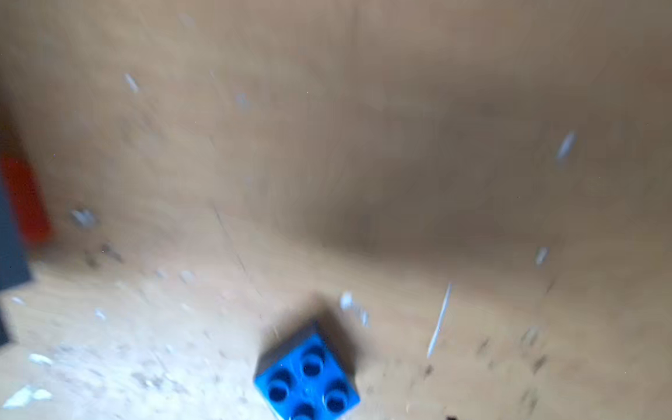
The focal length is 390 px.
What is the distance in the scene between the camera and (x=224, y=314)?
162 millimetres

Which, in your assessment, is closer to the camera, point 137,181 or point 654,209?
point 137,181

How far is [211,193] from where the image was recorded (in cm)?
15.9

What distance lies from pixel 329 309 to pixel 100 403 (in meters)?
0.11

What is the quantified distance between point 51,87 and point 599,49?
224 millimetres

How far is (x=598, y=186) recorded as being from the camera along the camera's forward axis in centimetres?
17.7

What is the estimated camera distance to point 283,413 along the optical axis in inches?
5.76

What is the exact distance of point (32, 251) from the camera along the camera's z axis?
0.497ft

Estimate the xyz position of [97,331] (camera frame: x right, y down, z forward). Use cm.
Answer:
(-10.2, 4.8, 15.6)

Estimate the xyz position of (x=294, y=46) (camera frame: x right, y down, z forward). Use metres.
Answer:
(-0.017, -0.061, 0.161)

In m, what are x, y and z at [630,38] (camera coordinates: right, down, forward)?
(0.118, -0.064, 0.176)

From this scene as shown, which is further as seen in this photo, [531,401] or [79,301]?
[531,401]

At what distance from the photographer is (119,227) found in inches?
6.12

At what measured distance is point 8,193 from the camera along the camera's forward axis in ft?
0.43

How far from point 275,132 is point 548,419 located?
164 millimetres

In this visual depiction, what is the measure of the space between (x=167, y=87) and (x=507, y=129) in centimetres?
14.0

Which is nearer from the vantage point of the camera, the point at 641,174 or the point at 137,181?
the point at 137,181

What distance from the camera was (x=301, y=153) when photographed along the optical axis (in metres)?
0.16

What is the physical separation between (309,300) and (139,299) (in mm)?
73

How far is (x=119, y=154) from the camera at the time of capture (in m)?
0.15

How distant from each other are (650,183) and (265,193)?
160mm
